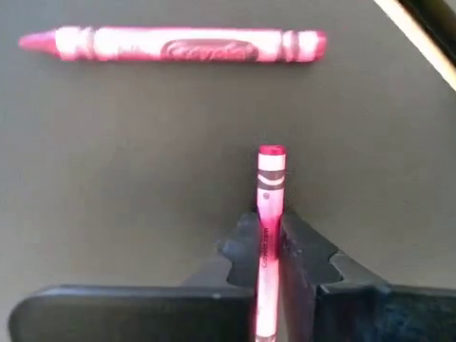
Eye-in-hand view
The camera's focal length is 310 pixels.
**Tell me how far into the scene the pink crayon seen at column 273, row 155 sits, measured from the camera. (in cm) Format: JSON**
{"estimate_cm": 9.5}

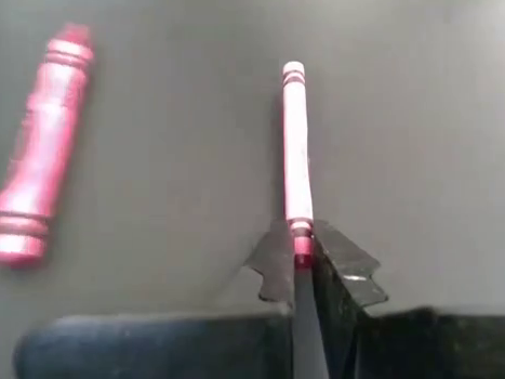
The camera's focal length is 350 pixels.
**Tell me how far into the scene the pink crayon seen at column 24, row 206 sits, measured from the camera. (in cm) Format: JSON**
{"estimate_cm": 10.2}

